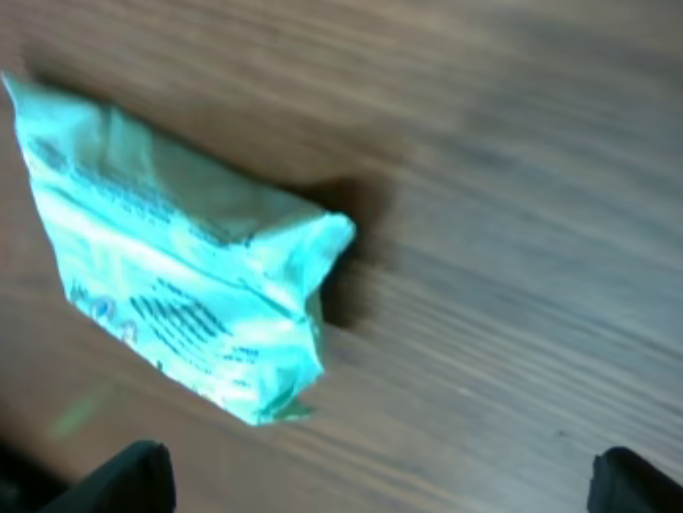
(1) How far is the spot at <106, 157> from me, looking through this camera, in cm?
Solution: around 18.0 cm
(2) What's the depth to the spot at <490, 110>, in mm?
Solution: around 129 mm
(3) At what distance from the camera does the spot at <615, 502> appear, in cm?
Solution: around 8.8 cm
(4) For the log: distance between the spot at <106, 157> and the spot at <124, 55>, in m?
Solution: around 0.028 m
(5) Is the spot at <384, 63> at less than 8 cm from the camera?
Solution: no
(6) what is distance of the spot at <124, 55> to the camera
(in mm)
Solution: around 179 mm
